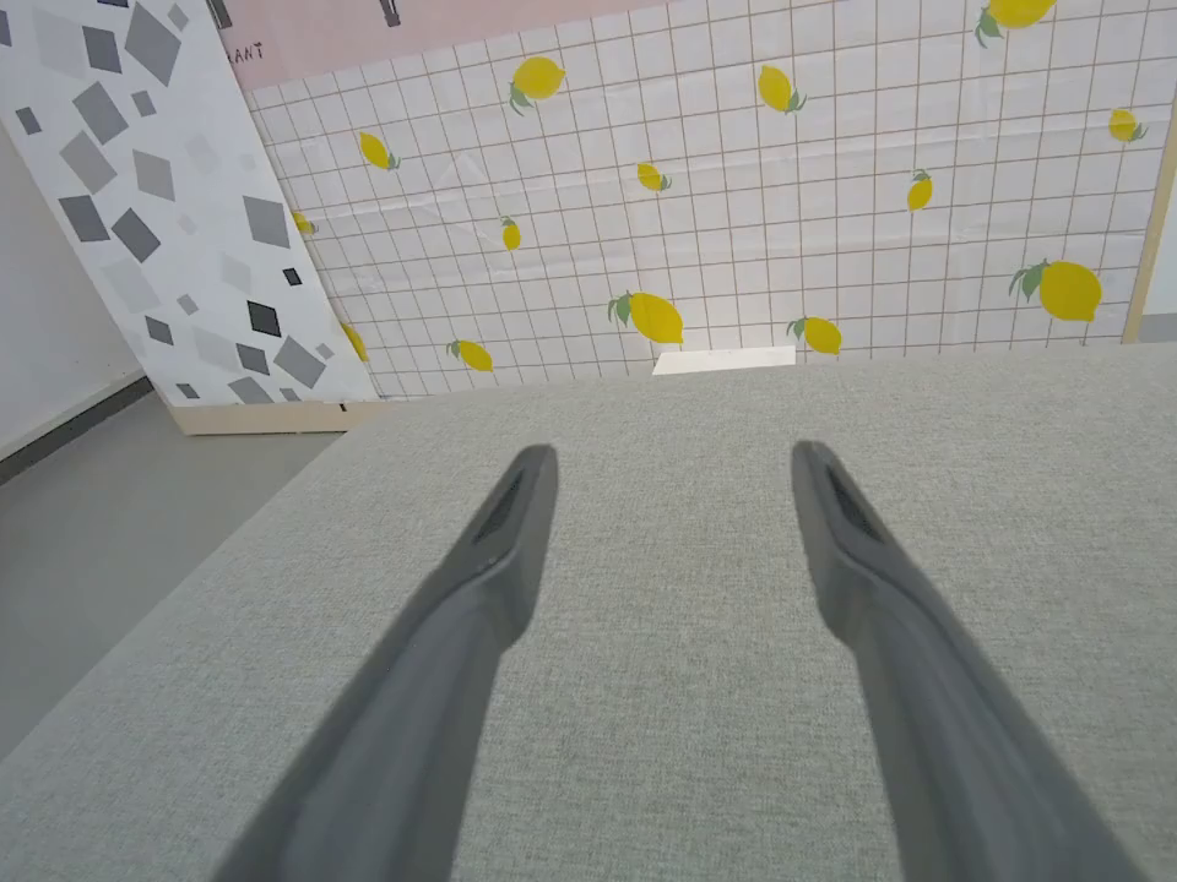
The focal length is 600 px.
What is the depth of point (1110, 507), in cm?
25.7
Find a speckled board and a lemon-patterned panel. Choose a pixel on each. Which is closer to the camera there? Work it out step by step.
Speckled board: pixel (155, 208), depth ≈ 105.5 cm
Lemon-patterned panel: pixel (730, 185), depth ≈ 85.7 cm
Depths: 85.7 < 105.5
Closer: lemon-patterned panel
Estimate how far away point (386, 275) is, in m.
1.043
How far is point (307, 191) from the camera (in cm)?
98.3
